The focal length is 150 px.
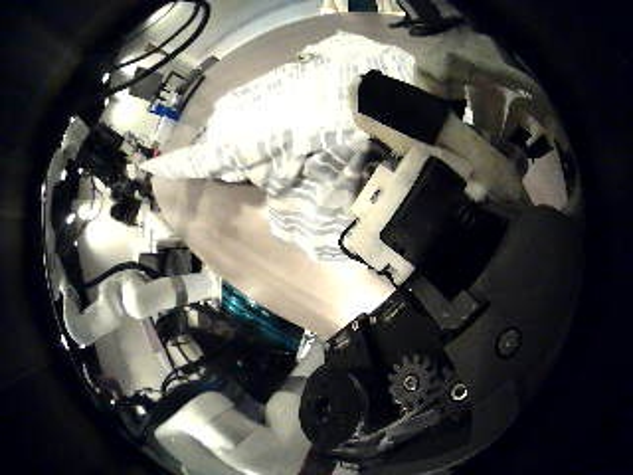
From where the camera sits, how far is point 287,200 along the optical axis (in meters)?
0.225

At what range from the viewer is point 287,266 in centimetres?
25.2

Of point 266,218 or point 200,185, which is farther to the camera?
point 200,185

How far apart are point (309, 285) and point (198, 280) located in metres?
0.415

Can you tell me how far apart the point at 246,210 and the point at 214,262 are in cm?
17.3

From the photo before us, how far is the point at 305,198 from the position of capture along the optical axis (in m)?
0.213

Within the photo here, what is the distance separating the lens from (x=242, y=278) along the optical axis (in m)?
0.298

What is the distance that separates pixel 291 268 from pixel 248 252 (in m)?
0.106

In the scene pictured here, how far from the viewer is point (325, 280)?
0.226 meters

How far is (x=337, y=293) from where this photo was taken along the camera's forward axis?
218 millimetres

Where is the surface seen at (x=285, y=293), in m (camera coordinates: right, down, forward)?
(-0.046, 0.108, 0.254)

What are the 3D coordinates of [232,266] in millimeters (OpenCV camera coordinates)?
(-179, 74, 311)

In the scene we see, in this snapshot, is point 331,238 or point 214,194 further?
point 214,194

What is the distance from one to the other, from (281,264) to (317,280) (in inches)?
2.75

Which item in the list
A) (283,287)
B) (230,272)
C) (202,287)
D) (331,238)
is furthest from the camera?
(202,287)

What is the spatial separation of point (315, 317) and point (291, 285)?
2.66 inches

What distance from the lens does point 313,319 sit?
23.3cm

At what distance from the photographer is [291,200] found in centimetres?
22.2

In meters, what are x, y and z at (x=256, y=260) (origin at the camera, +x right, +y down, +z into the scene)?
(-0.108, 0.052, 0.281)

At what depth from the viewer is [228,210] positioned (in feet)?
1.044

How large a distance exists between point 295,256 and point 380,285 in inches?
5.49

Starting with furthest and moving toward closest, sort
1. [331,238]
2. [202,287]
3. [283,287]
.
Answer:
[202,287] > [283,287] > [331,238]

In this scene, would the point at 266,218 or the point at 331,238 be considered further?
the point at 266,218
